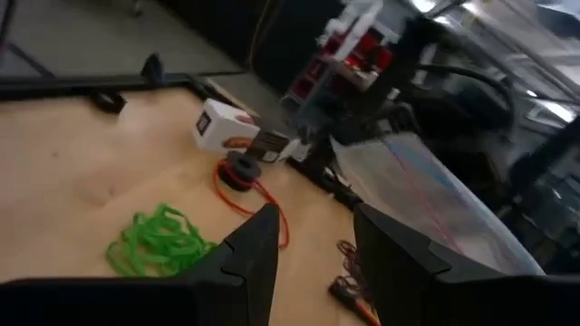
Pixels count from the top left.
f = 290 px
How far forward until the jaws are level with the box seen at (228, 130)? Round it.
Answer: Around 40 centimetres.
Determine if the box seen at (228, 130) is positioned left of the end effector.
Answer: Yes.
